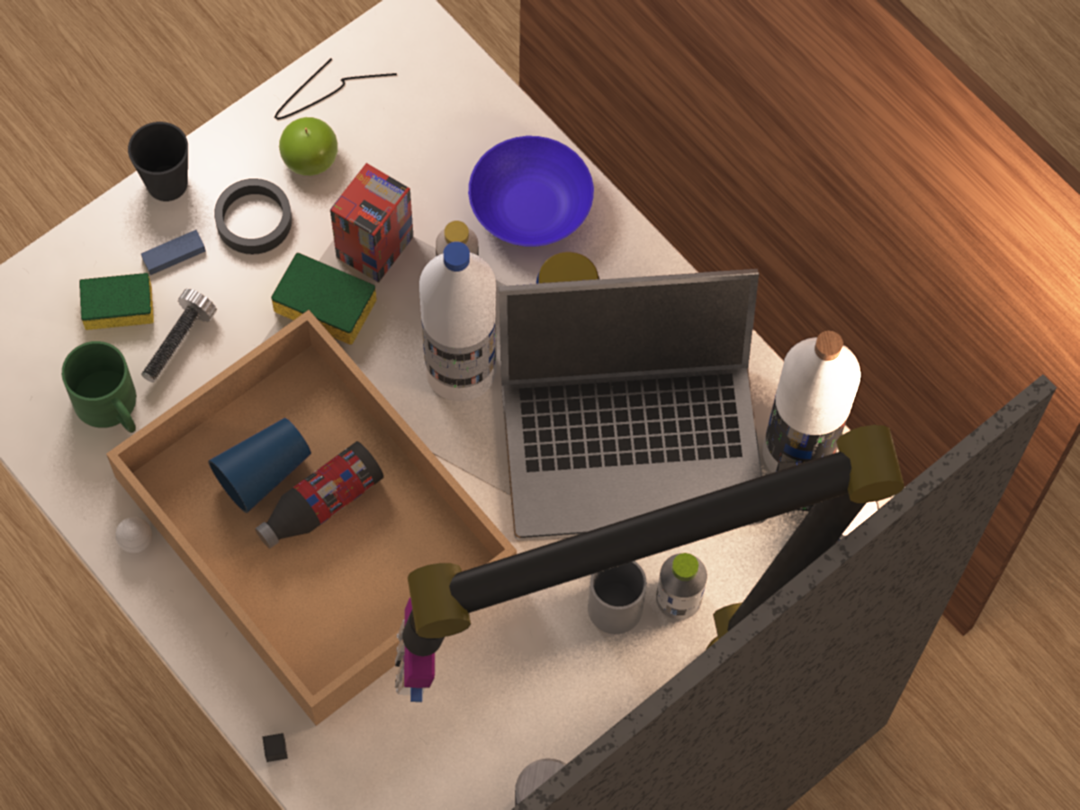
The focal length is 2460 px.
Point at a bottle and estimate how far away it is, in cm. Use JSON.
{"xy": [811, 400], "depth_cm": 277.1}
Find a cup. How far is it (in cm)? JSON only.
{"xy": [161, 159], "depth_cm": 313.5}
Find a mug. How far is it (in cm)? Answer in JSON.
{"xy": [617, 598], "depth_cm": 292.1}
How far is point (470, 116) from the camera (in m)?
3.19
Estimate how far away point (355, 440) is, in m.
3.00
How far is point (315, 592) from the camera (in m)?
2.92
